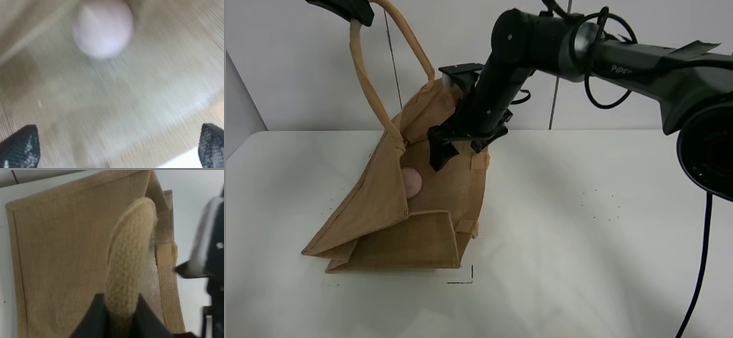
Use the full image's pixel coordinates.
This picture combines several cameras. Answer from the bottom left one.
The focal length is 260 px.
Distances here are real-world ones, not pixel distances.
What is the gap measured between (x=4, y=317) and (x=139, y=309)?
1.120 feet

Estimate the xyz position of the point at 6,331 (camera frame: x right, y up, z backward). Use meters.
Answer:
(-0.154, -0.113, -0.387)

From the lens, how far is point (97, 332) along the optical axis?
88mm

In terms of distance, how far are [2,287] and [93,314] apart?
0.340 m

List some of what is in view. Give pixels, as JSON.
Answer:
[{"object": "beige rounded loop handle", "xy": [130, 260]}]

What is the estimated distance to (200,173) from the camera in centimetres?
47.8

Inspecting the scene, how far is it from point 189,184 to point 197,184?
0.015 meters

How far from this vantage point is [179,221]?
1.478ft

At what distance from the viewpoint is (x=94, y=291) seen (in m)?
0.355

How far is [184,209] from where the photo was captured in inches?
18.01

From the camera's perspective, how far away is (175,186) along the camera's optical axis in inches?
18.32

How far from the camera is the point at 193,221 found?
453 millimetres

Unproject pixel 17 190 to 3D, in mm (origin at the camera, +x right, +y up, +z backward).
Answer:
(-157, 106, -436)

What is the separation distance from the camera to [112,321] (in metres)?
0.098

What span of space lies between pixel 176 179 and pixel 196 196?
47mm
